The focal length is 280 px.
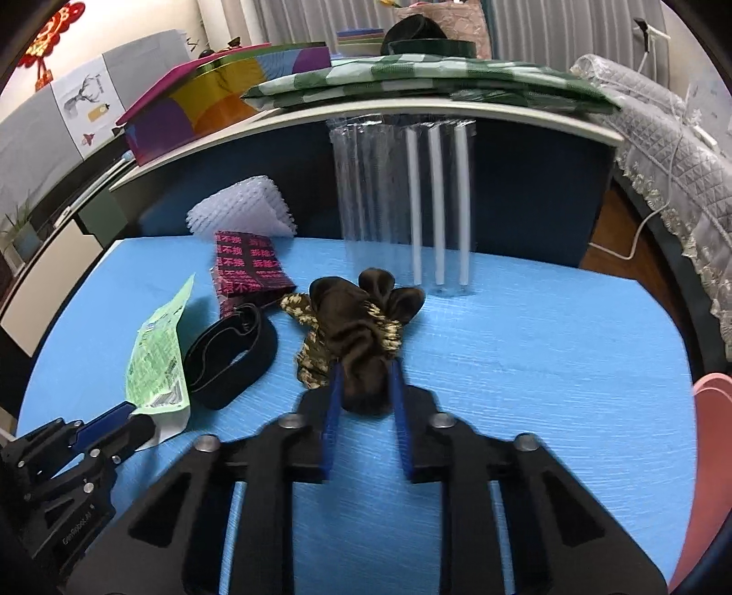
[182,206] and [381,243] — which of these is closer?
[381,243]

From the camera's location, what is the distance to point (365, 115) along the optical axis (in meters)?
0.134

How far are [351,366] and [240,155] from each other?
0.178 m

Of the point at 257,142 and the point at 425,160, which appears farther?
the point at 257,142

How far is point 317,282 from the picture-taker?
138 mm

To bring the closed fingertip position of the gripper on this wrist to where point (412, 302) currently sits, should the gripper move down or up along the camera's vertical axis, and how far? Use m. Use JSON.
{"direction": "up", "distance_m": 0.036}

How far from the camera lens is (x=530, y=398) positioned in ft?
0.374

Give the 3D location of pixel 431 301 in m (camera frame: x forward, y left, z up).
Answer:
(0.162, -0.039, -0.001)

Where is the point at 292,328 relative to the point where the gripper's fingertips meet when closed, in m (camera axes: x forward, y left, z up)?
(0.037, 0.046, 0.019)

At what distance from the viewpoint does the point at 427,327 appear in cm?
15.1

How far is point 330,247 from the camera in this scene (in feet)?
0.683

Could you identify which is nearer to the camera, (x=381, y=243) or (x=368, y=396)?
(x=368, y=396)

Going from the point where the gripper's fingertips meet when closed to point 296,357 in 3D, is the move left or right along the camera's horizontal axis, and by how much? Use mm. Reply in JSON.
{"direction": "left", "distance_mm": 37}

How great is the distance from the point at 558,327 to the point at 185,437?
0.227 meters

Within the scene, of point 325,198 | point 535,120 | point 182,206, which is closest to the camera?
point 535,120

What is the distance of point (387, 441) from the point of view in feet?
0.380

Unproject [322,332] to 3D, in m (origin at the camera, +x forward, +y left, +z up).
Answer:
(0.128, 0.020, -0.015)

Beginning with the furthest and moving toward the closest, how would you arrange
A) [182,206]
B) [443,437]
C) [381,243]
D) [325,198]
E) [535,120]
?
[182,206] → [325,198] → [381,243] → [535,120] → [443,437]

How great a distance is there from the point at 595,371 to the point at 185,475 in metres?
0.183

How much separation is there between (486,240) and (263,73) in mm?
272

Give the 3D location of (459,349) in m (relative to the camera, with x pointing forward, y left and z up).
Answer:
(0.139, -0.049, -0.025)

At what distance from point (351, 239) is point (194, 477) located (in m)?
0.143

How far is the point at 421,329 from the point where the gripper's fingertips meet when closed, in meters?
0.042

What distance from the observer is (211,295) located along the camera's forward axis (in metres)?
0.201

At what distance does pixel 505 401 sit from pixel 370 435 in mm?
66

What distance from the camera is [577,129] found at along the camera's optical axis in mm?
94

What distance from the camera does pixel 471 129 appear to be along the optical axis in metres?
0.119
